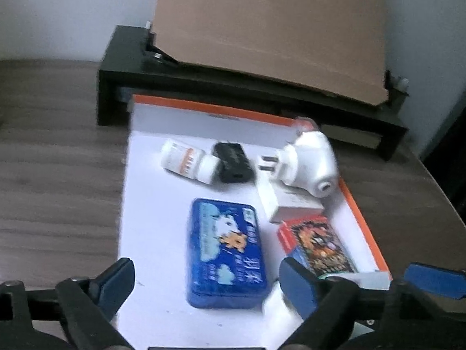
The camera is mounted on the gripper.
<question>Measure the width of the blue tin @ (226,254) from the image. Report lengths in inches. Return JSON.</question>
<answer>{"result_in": 2.3}</answer>
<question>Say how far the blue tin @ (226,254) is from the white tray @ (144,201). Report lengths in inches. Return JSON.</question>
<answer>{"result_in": 4.0}</answer>
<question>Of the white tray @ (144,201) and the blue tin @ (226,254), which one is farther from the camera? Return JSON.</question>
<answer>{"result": "white tray"}</answer>
